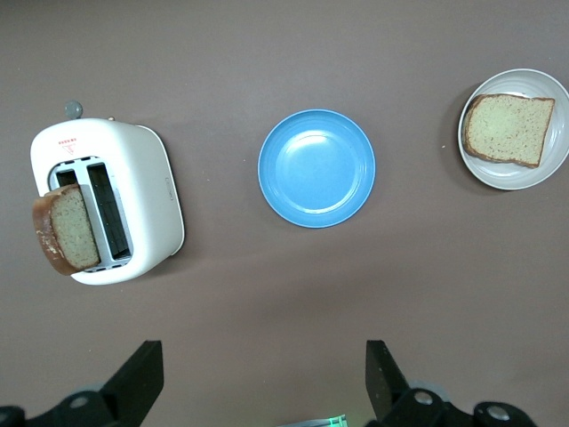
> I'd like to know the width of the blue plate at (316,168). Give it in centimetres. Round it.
20 centimetres
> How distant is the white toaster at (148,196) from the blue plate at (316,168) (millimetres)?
278 millimetres
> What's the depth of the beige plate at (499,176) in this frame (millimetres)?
599 millimetres
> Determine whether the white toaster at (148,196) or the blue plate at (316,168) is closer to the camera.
The white toaster
